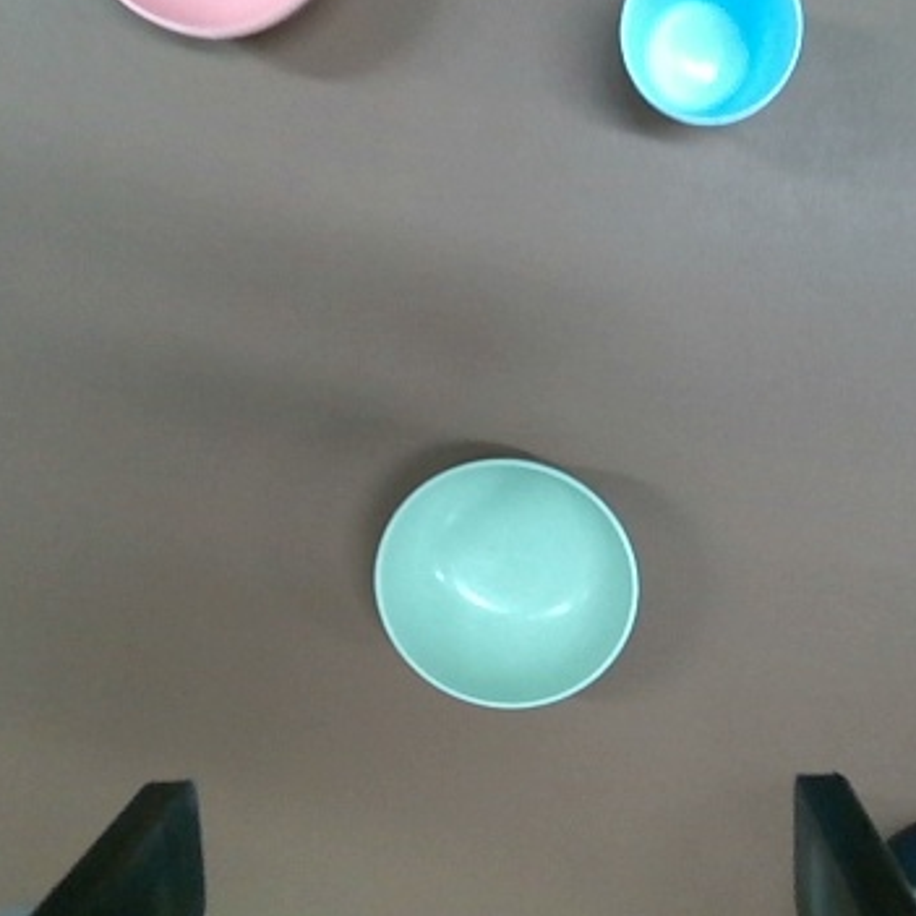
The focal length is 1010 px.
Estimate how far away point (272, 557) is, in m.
0.576
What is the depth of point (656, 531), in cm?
56.0
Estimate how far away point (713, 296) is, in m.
0.530
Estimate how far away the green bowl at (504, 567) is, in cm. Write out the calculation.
Real size ≈ 13.9 cm
Edge pixels: (377, 584), (638, 584)
Size in pixels = 638 − 377 = 261 px
Distance = focal length × real size / size in pixels = 1010 × 13.9 / 261 = 53.8 cm
